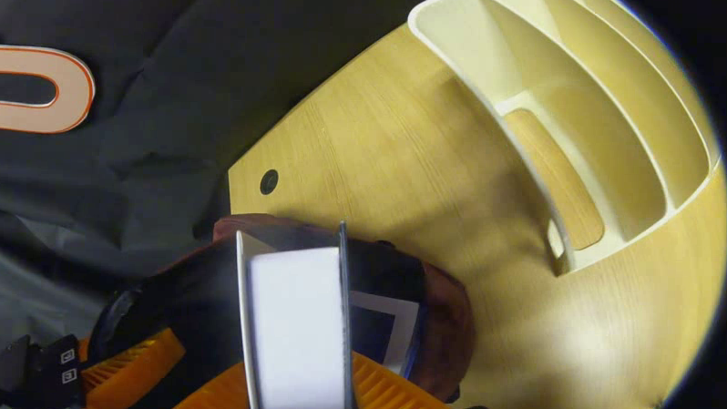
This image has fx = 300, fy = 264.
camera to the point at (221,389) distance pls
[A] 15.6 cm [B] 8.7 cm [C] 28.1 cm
[B] 8.7 cm

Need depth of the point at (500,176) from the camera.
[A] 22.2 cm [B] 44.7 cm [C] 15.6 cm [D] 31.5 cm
[D] 31.5 cm

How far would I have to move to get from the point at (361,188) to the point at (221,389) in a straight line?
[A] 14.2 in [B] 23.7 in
[A] 14.2 in

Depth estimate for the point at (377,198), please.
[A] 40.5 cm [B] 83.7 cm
[A] 40.5 cm

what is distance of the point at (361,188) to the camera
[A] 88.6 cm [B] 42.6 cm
[B] 42.6 cm

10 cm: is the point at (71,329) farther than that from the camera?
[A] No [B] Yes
[B] Yes

